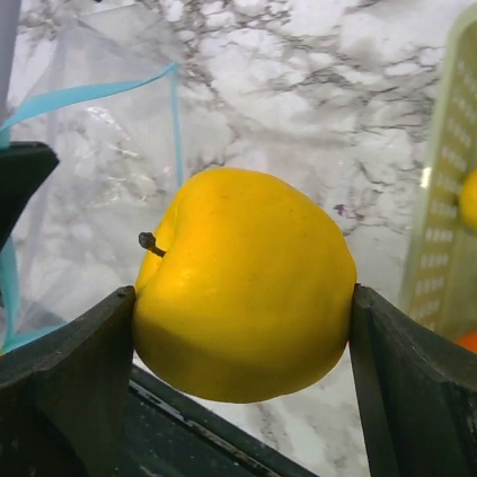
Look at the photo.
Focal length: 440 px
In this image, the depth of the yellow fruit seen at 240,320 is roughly 0.12m.
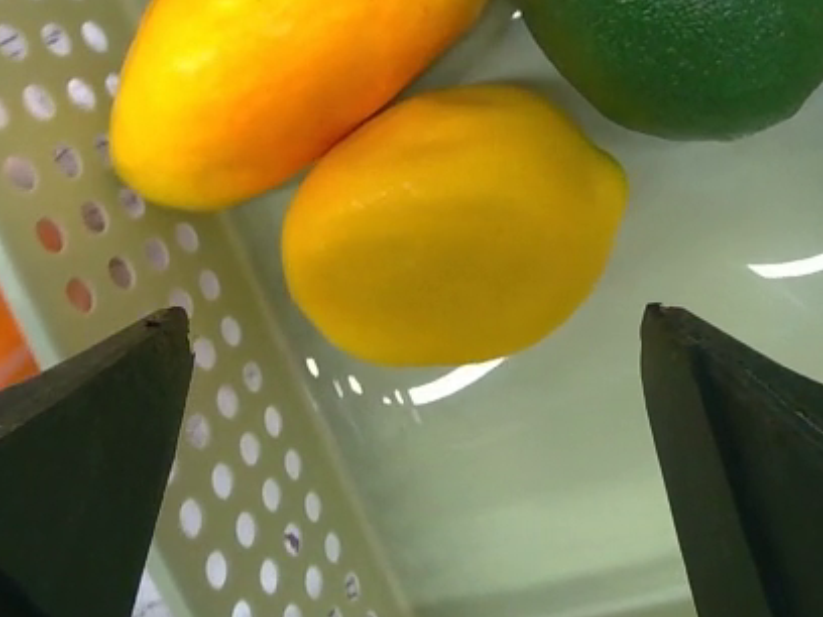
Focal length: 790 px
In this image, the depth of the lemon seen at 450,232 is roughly 0.17m.
